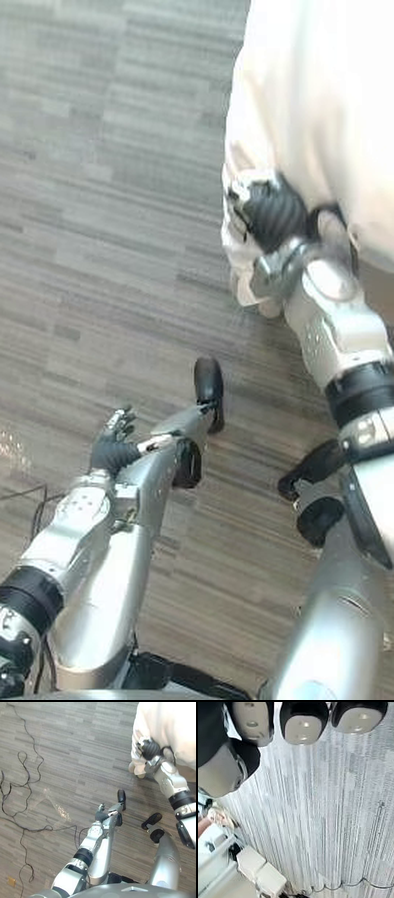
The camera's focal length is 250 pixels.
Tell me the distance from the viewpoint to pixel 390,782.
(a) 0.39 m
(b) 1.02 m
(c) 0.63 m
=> b
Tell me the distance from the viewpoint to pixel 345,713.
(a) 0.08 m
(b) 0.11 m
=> b
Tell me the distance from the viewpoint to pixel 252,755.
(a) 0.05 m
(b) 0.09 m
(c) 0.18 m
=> c
